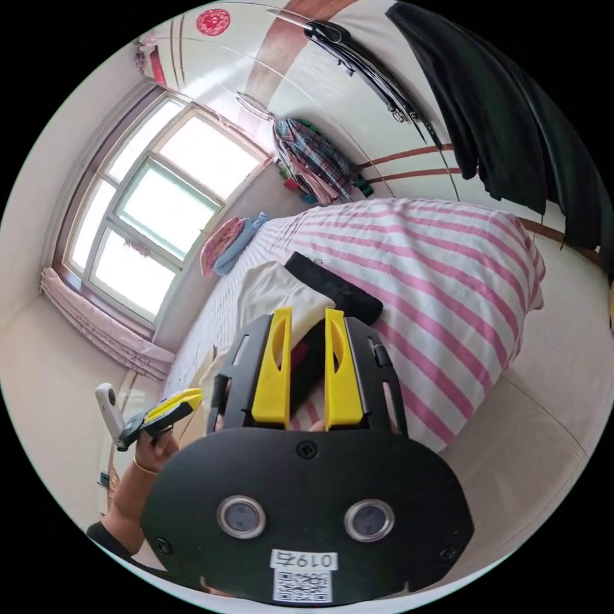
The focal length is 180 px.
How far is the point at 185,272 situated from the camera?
2.708 meters

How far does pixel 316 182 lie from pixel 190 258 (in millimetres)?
2421

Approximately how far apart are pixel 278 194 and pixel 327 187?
1.252 metres

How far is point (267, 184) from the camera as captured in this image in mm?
2652

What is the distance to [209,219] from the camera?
2635 millimetres

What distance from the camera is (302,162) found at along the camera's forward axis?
1.772 m

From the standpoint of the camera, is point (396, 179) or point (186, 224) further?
point (186, 224)

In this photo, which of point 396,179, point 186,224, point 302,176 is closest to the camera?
point 396,179

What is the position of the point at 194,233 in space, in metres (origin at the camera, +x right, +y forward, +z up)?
(-2.023, 2.632, 1.428)

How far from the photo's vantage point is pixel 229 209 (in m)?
2.608

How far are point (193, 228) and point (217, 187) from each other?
85.3 centimetres

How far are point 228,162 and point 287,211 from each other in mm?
1535

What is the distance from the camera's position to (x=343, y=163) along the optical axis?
167.3 cm

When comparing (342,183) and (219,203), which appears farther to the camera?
(219,203)

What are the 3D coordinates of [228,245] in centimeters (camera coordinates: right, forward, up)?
(-115.6, 234.9, 99.8)

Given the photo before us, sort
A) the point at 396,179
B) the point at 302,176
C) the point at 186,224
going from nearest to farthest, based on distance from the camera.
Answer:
1. the point at 396,179
2. the point at 302,176
3. the point at 186,224

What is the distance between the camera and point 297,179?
6.925 ft

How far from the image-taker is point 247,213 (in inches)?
107.84

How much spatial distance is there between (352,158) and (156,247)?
11.262 ft

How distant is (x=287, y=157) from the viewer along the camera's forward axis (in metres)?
1.792

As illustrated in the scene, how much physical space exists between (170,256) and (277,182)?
2347 mm

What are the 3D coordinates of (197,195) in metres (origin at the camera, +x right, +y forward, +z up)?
(-1.950, 2.380, 2.084)

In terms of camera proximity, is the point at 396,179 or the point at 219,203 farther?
the point at 219,203
